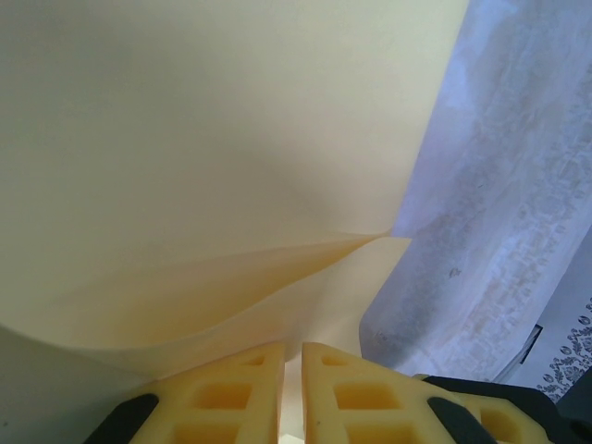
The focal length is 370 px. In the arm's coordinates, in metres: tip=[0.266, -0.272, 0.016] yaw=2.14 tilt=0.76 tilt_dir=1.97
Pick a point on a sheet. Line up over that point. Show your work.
Sheet: pixel (186, 138)
Spot straight below the gripper: (286, 351)
Offset right in the picture ≈ -0.018 m
Offset up in the picture ≈ 0.061 m
Picture right, in the arm's axes = (cos(yaw), sin(yaw)) = (cos(2.14), sin(2.14)) = (-0.539, 0.842)
Picture up, in the arm's axes = (-sin(yaw), cos(yaw)) = (-0.842, -0.539)
Move = offset right · picture right + offset up · picture up = -0.018 · (-0.539, 0.842) + 0.061 · (-0.842, -0.539) = (-0.042, -0.048) m
New position = tip + move = (0.266, -0.272) + (-0.042, -0.048) = (0.224, -0.320) m
Distance to move = √((-0.042)² + (-0.048)²) = 0.064 m
Lined up to begin with (within 0.02 m)? 0.064 ≥ 0.02, so no
